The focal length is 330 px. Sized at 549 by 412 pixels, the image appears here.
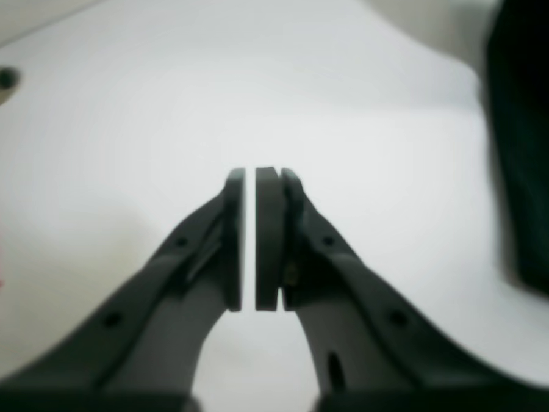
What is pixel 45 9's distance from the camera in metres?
0.480

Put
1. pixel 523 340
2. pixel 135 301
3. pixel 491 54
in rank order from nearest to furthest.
1. pixel 135 301
2. pixel 523 340
3. pixel 491 54

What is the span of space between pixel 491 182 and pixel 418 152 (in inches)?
2.23

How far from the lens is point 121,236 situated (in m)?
0.300

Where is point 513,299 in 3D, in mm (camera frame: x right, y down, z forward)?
(157, 62, 223)

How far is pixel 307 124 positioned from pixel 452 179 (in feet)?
0.428

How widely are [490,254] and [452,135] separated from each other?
3.97 inches

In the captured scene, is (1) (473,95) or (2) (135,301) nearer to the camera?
(2) (135,301)

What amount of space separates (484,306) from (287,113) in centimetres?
22.3

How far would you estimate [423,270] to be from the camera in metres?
0.240

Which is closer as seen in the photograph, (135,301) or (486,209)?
(135,301)

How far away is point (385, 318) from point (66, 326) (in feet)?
0.981

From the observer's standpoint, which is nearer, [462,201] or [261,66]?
[462,201]

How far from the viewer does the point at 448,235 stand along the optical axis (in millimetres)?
247

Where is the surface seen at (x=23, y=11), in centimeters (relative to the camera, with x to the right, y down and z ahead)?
(-37.3, -29.0, 47.4)

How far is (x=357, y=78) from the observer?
32.1cm

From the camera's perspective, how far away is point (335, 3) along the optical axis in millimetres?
370

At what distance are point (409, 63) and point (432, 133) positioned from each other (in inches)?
3.19

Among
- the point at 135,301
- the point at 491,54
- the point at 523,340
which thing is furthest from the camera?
the point at 491,54

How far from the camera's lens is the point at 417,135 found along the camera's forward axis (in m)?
0.284

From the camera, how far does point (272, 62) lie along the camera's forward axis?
353 millimetres

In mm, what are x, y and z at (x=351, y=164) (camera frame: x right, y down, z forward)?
(65, -35, 286)

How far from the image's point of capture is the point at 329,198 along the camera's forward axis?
0.277 metres
